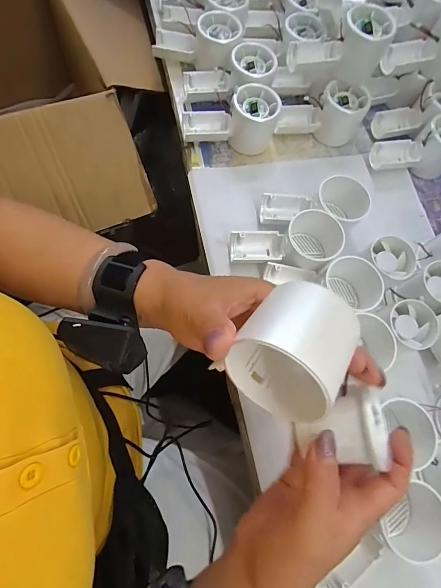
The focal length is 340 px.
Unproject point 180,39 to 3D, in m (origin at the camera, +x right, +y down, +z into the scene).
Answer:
(-0.054, -0.341, 0.460)

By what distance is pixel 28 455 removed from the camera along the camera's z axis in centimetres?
19.8

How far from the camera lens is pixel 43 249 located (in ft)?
0.948

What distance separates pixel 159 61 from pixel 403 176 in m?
0.369

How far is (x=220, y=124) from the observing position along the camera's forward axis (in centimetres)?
43.3

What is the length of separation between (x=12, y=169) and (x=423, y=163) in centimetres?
51.4

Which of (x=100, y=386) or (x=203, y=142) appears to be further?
(x=203, y=142)

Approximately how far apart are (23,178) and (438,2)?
0.544m

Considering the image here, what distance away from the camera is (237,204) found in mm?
418

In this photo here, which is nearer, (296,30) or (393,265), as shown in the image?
(393,265)

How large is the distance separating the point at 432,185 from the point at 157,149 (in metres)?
0.658

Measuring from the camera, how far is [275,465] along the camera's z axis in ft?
0.966

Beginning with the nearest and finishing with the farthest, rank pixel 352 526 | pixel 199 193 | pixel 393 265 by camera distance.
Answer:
pixel 352 526 < pixel 393 265 < pixel 199 193

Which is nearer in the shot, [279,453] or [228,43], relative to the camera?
[279,453]

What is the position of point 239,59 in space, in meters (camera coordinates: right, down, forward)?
(0.024, -0.294, 0.429)

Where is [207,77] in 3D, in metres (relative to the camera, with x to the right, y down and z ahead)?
(-0.017, -0.275, 0.436)

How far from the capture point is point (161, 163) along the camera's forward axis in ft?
2.952

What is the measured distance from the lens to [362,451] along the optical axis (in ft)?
0.694

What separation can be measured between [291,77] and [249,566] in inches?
20.67

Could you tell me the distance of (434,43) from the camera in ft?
1.354

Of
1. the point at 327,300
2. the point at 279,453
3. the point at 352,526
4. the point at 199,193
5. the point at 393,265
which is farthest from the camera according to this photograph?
the point at 199,193

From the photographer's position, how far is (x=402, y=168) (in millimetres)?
456

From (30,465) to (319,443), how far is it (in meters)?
0.169
